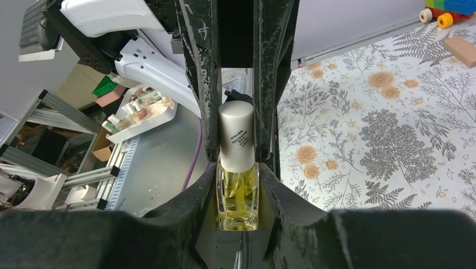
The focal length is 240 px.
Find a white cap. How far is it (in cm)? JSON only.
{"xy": [235, 110], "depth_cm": 10.1}
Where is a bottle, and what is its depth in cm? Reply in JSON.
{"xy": [237, 168], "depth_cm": 11.0}
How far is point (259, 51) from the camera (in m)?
0.100
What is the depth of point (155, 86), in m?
0.433
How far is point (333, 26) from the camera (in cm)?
63.1
